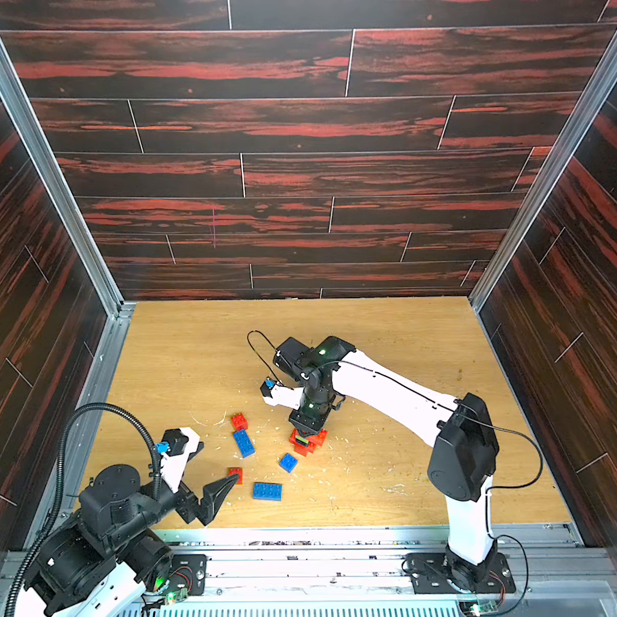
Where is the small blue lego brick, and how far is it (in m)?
(288, 463), 0.884 m
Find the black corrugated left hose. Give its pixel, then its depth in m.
(14, 595), 0.465 m
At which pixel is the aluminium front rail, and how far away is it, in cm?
(255, 570), 76.6 cm
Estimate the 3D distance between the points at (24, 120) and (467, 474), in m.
1.057
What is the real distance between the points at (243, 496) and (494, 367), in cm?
79.7
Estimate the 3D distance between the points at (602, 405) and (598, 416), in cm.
2.4
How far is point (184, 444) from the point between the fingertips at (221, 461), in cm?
12.4
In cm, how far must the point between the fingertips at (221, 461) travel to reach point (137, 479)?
18.5
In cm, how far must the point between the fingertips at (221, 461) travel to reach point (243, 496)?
23.4
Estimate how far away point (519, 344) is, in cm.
103.9
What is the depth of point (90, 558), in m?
0.479
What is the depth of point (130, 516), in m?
0.504
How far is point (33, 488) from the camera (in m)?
0.863
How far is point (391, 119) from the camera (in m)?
0.815
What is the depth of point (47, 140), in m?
0.858
